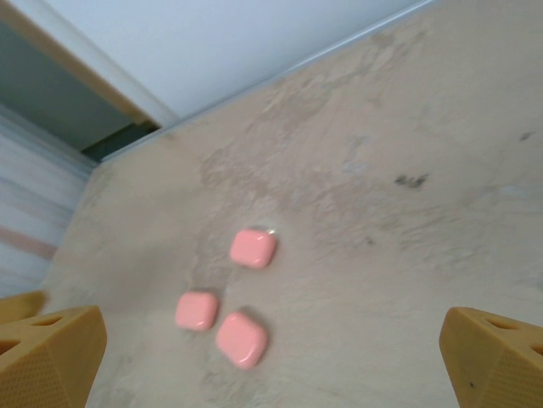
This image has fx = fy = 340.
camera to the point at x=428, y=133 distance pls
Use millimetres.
353 mm
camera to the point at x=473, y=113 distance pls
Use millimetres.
334 mm
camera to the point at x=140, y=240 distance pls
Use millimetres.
581 mm
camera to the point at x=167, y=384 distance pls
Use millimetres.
391 mm
